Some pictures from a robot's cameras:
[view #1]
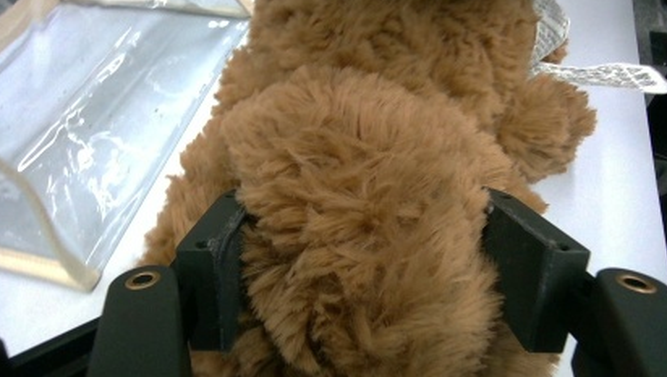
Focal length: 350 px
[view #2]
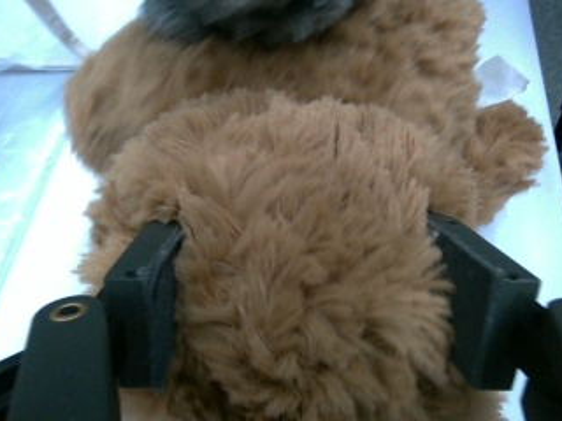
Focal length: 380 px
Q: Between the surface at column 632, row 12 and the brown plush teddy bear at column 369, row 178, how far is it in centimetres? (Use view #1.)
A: 32.4
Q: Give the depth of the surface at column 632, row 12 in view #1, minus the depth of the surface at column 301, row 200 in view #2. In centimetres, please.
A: 18.9
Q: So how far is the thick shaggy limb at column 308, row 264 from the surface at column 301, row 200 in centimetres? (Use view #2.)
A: 1.5
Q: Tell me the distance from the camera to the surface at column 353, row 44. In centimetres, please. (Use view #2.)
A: 12.7
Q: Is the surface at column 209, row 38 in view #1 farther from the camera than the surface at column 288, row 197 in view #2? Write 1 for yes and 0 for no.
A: 1
